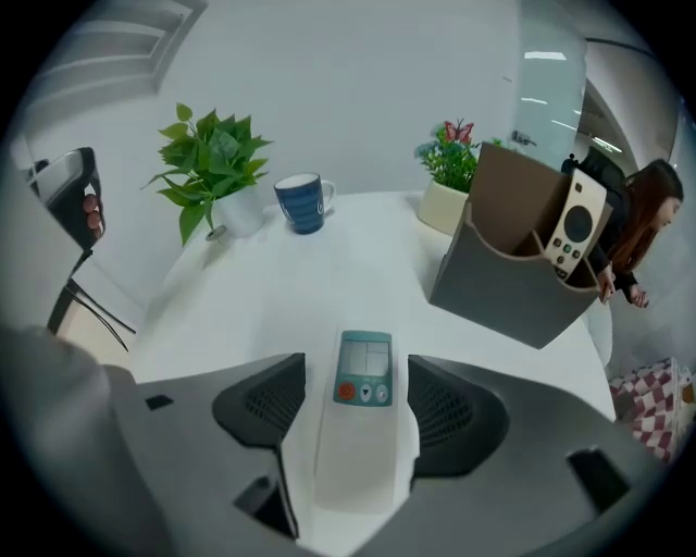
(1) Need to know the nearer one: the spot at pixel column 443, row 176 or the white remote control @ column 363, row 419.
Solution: white remote control @ column 363, row 419
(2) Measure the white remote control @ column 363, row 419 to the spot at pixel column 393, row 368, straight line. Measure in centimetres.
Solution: 5.1
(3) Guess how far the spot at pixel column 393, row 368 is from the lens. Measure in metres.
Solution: 0.137
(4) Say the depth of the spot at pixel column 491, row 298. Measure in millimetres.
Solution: 134
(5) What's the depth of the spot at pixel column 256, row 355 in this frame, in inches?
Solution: 6.0
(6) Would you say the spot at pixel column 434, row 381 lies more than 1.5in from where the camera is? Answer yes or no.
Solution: Yes
